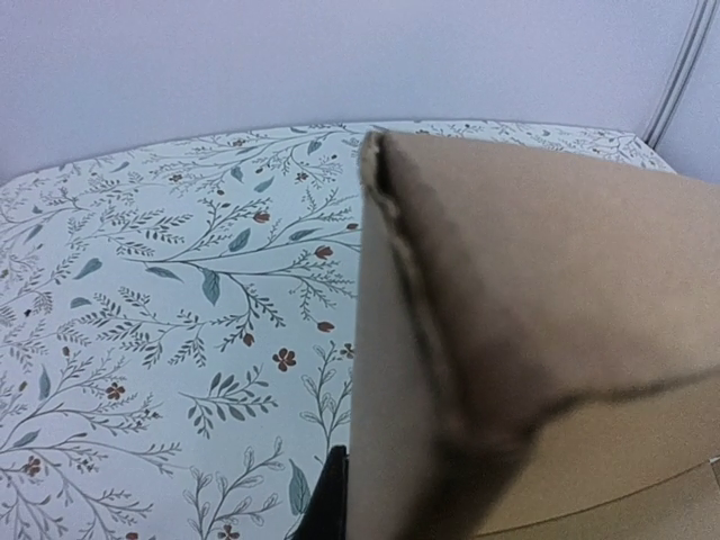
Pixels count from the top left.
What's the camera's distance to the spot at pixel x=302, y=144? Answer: 0.44m
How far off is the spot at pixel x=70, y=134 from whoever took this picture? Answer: 0.39m
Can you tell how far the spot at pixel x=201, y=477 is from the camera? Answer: 0.20m
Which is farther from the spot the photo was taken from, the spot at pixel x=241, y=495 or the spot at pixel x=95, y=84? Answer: the spot at pixel x=95, y=84
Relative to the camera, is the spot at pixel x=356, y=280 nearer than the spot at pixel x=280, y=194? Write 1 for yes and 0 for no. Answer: 1
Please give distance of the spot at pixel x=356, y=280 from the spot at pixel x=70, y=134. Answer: 0.42m
